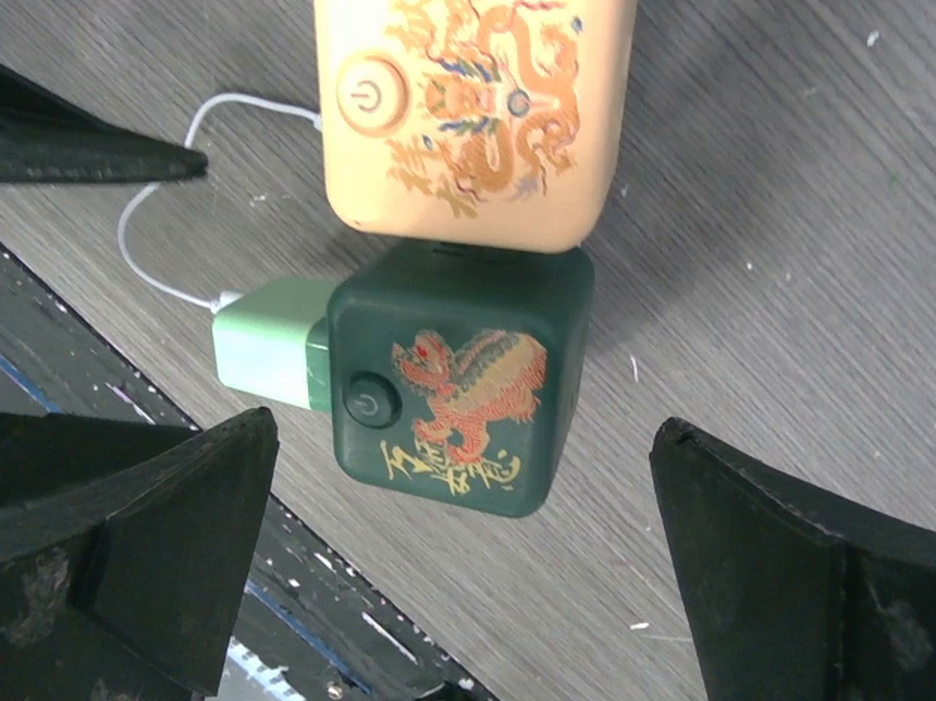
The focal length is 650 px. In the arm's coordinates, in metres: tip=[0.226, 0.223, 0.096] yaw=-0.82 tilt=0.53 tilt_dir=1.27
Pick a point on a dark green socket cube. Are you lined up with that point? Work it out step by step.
Dark green socket cube: pixel (456, 319)
Going straight down, the gripper lands at: (461, 427)
Offset right in the image ≈ -0.001 m
Offset up in the image ≈ 0.027 m
Image right, in the arm's axes = (cos(yaw), sin(yaw)) = (cos(-0.82), sin(-0.82)) = (0.682, -0.731)
Image up, in the arm's axes = (-sin(yaw), cos(yaw)) = (0.731, 0.682)
Move = offset right · image right + offset up · image up = -0.001 · (0.682, -0.731) + 0.027 · (0.731, 0.682) = (0.019, 0.019) m
Goal = tip + move = (0.226, 0.223) + (0.019, 0.019) = (0.245, 0.242) m
Length of the move = √(0.019² + 0.019²) = 0.027 m
Lined up (within 0.02 m)? 0.027 ≥ 0.02, so no
